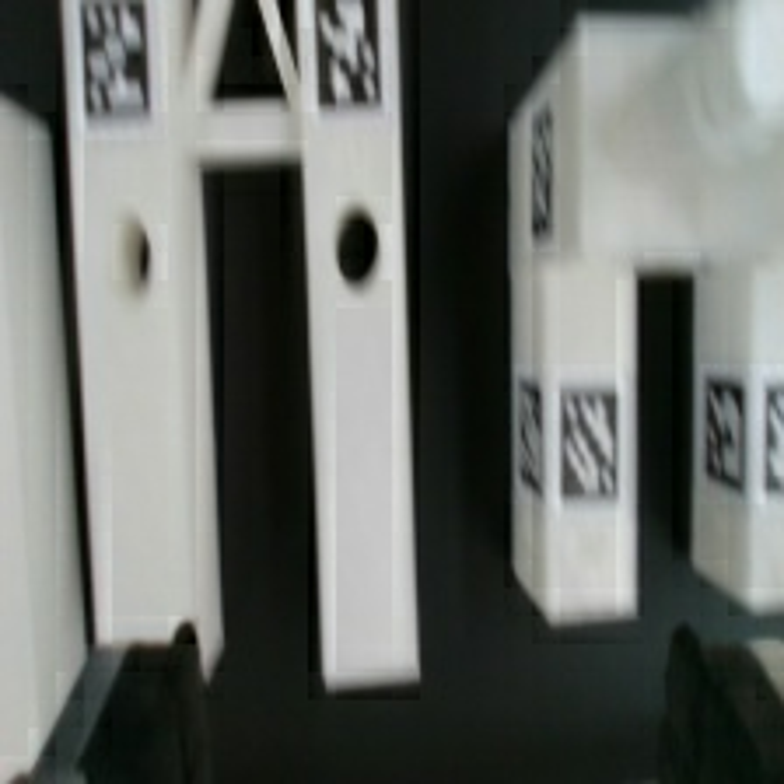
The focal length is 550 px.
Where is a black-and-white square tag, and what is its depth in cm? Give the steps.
Location: (589, 418)
Edges: (561, 444), (617, 444)
Span in the image = 617 - 561 = 56 px
Physical span: about 1.8 cm
Depth = focal length * physical span / span in the image = 550 * 1.8 / 56 = 17.7 cm
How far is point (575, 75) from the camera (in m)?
0.137
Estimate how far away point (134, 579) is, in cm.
16.8
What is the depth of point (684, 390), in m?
0.206
